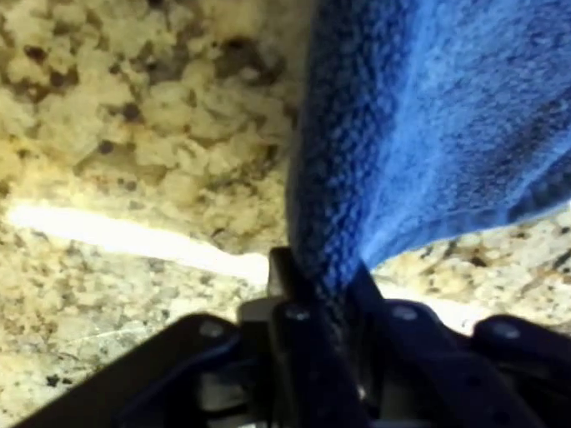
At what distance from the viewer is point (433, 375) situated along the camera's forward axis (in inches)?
4.04

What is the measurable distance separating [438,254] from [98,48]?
0.496 ft

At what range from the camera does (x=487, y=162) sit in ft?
0.696

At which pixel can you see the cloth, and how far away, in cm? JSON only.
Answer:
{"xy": [470, 89], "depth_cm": 19.8}

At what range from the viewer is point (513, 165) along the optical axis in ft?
0.702

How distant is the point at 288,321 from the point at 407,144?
93mm

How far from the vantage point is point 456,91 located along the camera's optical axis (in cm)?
19.7

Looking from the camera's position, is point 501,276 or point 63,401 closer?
point 63,401

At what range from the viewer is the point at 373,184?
0.148 metres

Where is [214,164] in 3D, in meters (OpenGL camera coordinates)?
(-0.025, 0.017, -0.210)

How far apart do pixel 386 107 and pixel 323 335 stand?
5.6cm

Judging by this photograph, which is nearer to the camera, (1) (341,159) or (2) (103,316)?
(1) (341,159)

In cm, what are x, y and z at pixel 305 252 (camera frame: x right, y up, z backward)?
(0.5, -0.9, -15.0)

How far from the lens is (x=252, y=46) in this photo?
189mm

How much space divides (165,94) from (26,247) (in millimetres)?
80

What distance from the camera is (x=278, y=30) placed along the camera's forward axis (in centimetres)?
18.8

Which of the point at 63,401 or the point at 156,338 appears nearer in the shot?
the point at 63,401

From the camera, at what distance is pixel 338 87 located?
14.2 centimetres
